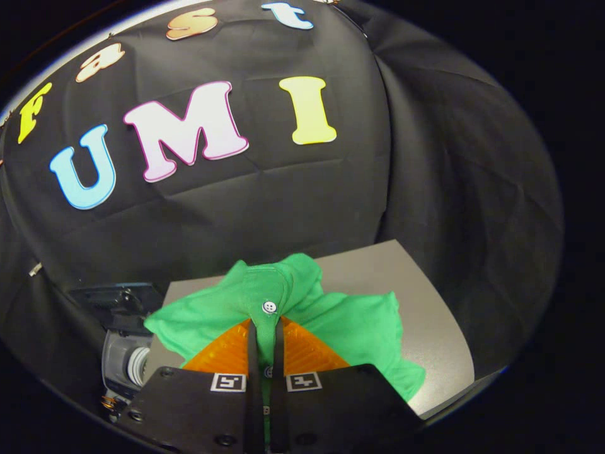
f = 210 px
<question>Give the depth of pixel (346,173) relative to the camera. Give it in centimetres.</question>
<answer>75.0 cm</answer>
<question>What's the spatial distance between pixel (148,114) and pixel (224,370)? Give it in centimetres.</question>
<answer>73.7 cm</answer>
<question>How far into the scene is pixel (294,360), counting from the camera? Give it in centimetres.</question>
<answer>8.2 cm</answer>
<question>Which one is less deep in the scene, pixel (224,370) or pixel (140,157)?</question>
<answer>pixel (224,370)</answer>
